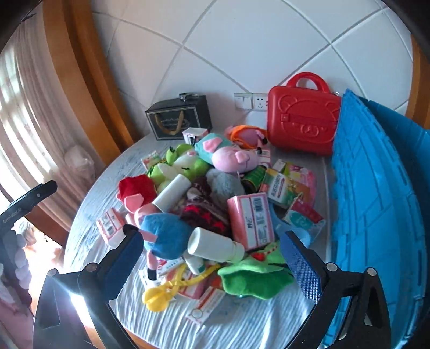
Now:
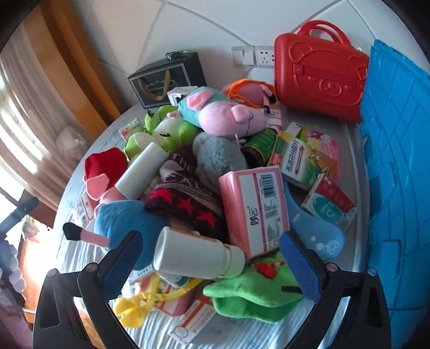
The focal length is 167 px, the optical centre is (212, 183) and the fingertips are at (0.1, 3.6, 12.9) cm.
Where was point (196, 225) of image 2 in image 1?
[212, 229]
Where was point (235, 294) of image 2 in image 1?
[240, 268]
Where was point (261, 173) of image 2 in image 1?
[254, 197]
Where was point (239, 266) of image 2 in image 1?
[240, 255]
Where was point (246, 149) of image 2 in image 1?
[244, 182]
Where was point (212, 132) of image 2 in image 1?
[222, 169]
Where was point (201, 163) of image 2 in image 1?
[214, 190]
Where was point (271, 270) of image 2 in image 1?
[261, 256]
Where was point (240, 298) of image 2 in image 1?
[242, 277]
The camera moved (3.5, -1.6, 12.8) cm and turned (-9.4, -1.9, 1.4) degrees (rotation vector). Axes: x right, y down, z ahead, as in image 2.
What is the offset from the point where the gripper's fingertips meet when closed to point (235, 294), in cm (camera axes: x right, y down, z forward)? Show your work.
Match in image 1: (240, 268)
Lens distortion: too large to triangulate
Estimated depth ≈ 14.3 cm
Right of the camera ≈ 2.5 cm
Down from the camera ≈ 11.5 cm
From the fingertips = (right, down, depth) - fingertips = (2.5, 11.5, 14.3) - (0.1, 3.6, 12.9) = (2.4, 7.9, 1.4) cm
Between the fingers? no
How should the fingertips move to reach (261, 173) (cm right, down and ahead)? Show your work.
Match in image 1: (254, 197)
Lens distortion: small
With the camera's turn undone = (254, 197) rotated by (9.4, 1.9, -1.4) degrees = (260, 168)
Disparity in y = 168 - 173 = -5 px, too small to triangulate
Estimated depth ≈ 20.5 cm
Right of the camera ≈ 6.3 cm
Down from the camera ≈ -1.3 cm
From the fingertips = (right, down, depth) - fingertips = (6.3, -1.3, 20.5) - (0.1, 3.6, 12.9) = (6.2, -4.9, 7.6) cm
Between the fingers? no
